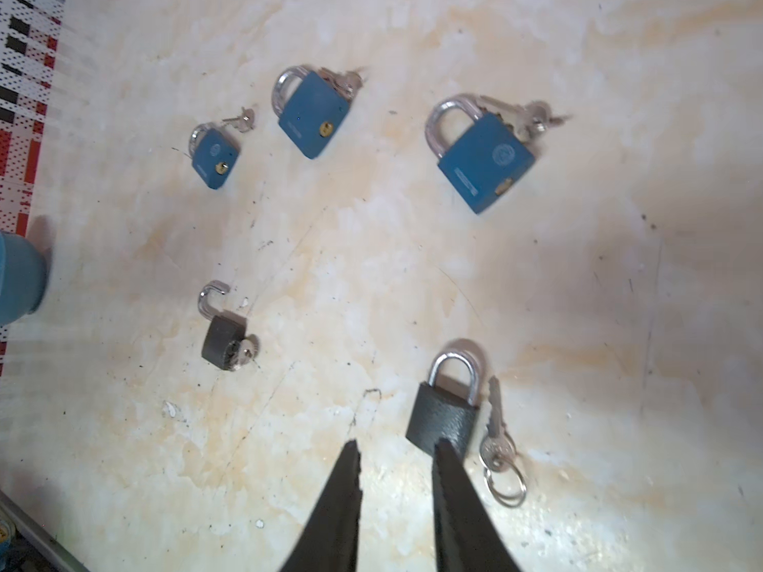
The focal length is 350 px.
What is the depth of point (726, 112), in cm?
14.1
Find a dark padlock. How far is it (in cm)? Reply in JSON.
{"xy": [442, 418], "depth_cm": 17.1}
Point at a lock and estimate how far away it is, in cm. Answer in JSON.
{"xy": [312, 113], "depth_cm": 23.3}
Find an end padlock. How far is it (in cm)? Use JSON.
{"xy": [486, 160], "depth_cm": 17.2}
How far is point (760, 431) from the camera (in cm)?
12.6
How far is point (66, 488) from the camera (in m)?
0.362
